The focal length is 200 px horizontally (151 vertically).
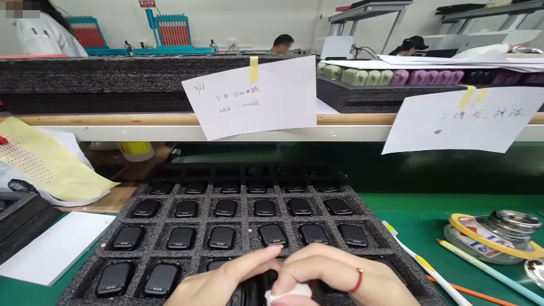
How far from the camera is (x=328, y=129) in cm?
28.1

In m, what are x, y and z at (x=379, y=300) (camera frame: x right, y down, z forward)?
(0.063, 0.117, 0.125)

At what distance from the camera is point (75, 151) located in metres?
0.251

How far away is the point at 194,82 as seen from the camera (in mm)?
206

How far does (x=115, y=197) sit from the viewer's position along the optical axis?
36.4 centimetres

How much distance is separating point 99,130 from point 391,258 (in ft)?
1.517

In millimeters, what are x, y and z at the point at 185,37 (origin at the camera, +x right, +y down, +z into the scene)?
(-1036, -1805, 2381)

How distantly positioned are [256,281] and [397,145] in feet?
0.887

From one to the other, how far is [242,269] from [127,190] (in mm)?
375

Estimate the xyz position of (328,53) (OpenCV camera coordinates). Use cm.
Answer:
(54.5, -133.4, 227.6)

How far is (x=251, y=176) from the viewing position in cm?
44.8

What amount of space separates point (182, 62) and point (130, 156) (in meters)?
0.398

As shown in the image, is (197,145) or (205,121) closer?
(205,121)

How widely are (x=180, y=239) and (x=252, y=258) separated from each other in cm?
18.1

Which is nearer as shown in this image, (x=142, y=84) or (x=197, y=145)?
(x=142, y=84)

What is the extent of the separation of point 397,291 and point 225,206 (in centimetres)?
27.2

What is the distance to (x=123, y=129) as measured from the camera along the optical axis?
0.810ft

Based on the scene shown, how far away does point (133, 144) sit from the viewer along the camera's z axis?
1.508 feet

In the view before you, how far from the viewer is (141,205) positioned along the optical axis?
332 mm

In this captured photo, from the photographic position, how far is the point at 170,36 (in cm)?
236.0
